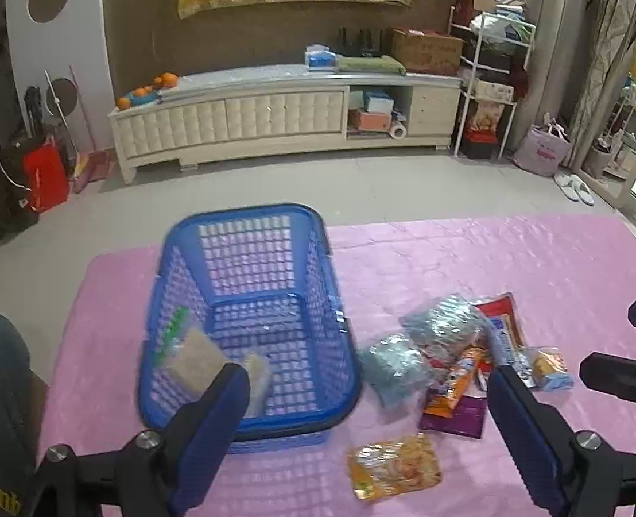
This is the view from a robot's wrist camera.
Which is closest to the camera between the spot at (491,178) and the spot at (141,382)?
Answer:
The spot at (141,382).
Straight-line distance, the spot at (139,19) to the spot at (141,382) in m? A rough figure will do.
Answer:
1.9 m.
How far does the spot at (567,10) lie from the point of view of this shot in m? A rough figure will do.
Answer:
1.1 m.
Check: the spot at (143,166) nearer than 2 m to camera?
Answer:
Yes.
what is distance of the spot at (272,157) to the camera
I need it in m. A rough figure will do.
Answer:
1.7 m.
The spot at (491,178) to the spot at (357,329), how far in m? A rough figure will do.
Answer:
1.5 m.
How far is the spot at (357,329) from where the picture was taken in m? A rough figure will do.
Answer:
0.4 m.
Need depth of the spot at (139,19) from the camera. I need it in m. A rough figure will do.
Answer:
1.3 m.
